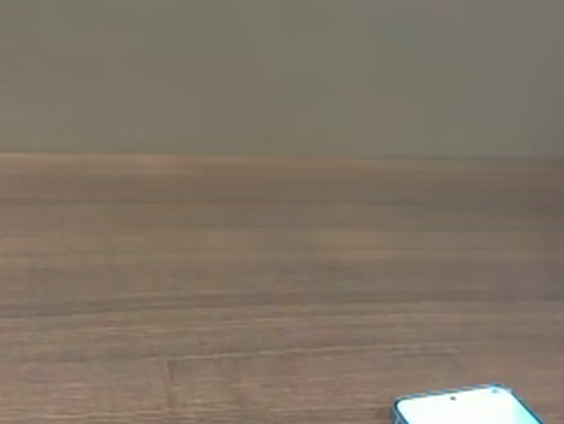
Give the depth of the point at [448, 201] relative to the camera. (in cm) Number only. 63.2
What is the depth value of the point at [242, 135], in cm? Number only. 64.9
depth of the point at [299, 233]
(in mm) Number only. 538
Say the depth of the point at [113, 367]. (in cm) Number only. 37.0
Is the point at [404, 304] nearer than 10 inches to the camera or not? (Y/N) N.
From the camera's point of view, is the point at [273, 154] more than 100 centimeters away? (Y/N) N.
